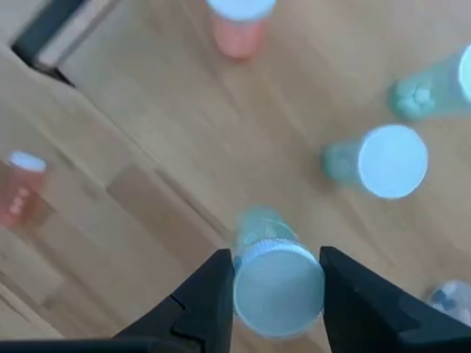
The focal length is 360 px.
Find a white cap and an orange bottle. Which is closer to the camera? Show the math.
White cap: pixel (394, 150), depth ≈ 12.9 cm
Orange bottle: pixel (28, 167), depth ≈ 30.4 cm
Comparison: 12.9 < 30.4
Closer to the camera: white cap
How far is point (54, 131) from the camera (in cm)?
32.2
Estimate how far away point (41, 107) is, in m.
0.319
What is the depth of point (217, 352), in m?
0.074
